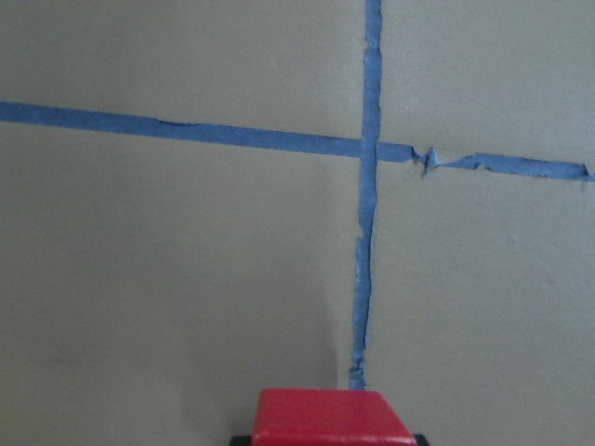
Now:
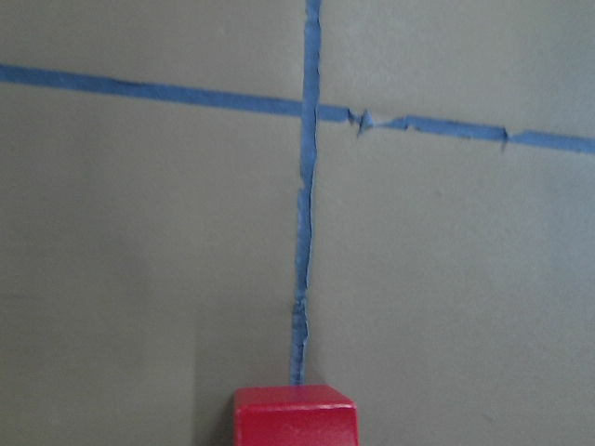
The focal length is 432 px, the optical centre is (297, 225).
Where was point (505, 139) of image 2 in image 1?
[585, 178]
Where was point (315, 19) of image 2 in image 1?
[376, 47]
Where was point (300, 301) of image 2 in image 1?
[359, 364]
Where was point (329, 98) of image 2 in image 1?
[391, 136]
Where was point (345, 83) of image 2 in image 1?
[408, 118]
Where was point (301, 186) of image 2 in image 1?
[360, 234]
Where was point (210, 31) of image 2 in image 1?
[261, 62]
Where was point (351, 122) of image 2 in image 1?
[415, 161]
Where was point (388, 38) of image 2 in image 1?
[455, 66]
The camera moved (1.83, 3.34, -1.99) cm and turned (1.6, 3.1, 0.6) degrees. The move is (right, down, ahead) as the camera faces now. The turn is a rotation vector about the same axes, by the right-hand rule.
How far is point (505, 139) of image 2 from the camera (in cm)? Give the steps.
In image 1: (585, 178)
Lens distortion: small
Without the rotation = (585, 178) rotated by (-1.6, -3.1, -0.6) degrees = (551, 189)
Shift in y = 189 - 139 = 50 px
Pixels from centre = 189 - 225 = -36 px
Depth = (focal length · move down - pixels from centre · move ahead) / shift = (432 · 3.34 - (-36) · (-1.99)) / 50 = (1442.88 - 71.64) / 50 = 1371.24 / 50 = 27.4 cm
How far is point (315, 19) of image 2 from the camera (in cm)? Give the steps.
In image 1: (376, 47)
Lens distortion: small
Without the rotation = (376, 47) rotated by (-1.6, -3.1, -0.6) degrees = (350, 62)
Shift in y = 62 - 19 = 43 px
Pixels from centre = 62 - 225 = -163 px
Depth = (focal length · move down - pixels from centre · move ahead) / shift = (432 · 3.34 - (-163) · (-1.99)) / 43 = (1442.88 - 324.37) / 43 = 1118.51 / 43 = 26.0 cm
